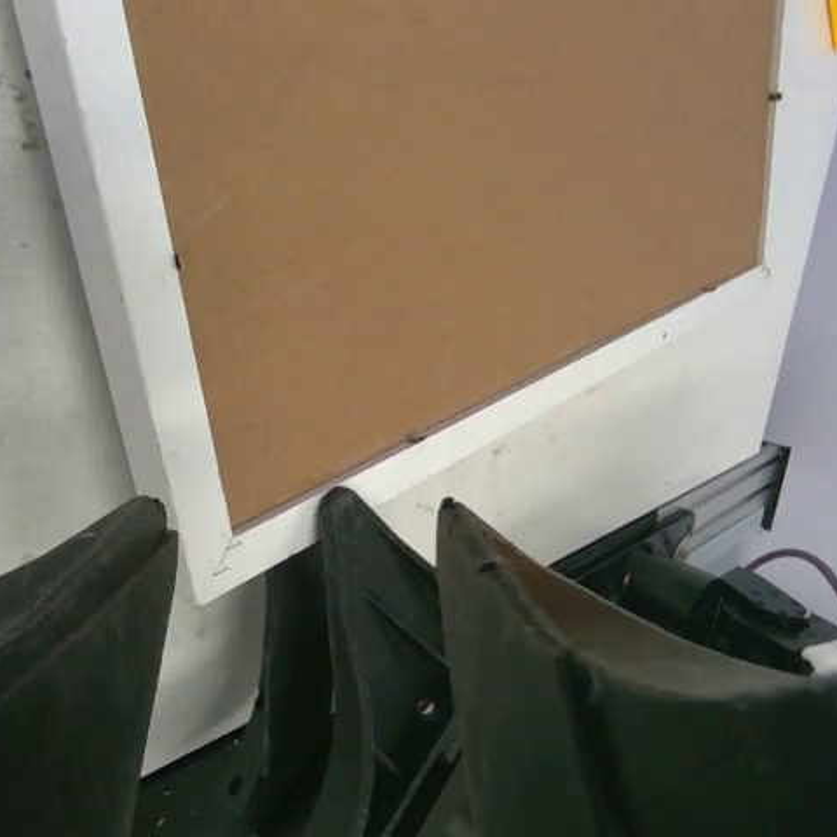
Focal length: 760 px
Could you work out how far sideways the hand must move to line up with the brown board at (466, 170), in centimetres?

right 6.0

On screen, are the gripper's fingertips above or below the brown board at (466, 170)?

below

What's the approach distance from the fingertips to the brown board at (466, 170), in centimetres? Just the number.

19.2

